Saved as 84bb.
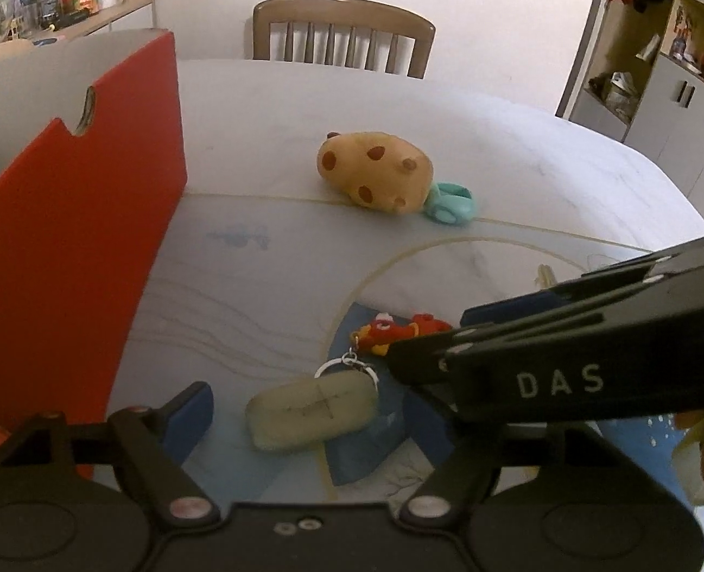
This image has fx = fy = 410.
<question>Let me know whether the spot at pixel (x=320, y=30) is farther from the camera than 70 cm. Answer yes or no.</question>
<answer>Yes</answer>
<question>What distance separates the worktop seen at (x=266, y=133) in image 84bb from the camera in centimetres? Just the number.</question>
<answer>31.6</answer>
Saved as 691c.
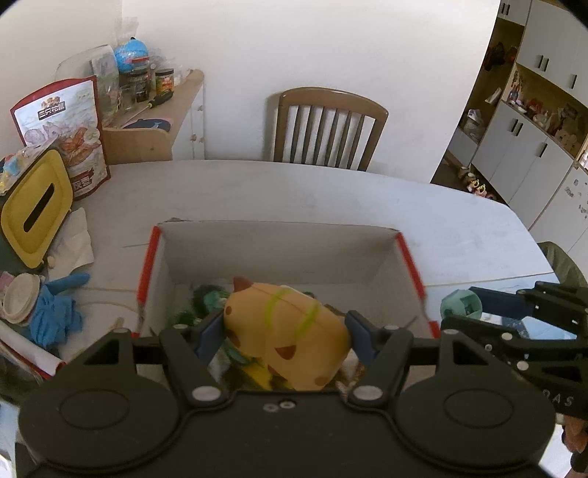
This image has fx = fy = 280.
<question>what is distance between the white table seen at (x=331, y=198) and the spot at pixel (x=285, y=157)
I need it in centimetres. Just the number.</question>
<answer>70.5</answer>
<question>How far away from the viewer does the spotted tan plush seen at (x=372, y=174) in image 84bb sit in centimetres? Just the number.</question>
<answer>23.3</answer>
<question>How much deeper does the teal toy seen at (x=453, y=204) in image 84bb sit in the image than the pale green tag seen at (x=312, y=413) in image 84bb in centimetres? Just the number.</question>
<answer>10.7</answer>
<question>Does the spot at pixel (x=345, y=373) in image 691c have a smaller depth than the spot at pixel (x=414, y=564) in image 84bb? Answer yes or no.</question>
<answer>No</answer>
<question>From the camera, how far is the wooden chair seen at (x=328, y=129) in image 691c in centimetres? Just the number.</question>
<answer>107.8</answer>
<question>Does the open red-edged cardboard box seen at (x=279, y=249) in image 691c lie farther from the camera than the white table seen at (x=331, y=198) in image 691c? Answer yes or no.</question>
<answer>No</answer>
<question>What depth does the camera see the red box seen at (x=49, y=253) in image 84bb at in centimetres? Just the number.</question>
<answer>10.0</answer>
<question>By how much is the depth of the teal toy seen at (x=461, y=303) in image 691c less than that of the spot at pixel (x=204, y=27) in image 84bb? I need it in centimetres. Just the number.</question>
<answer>74.8</answer>
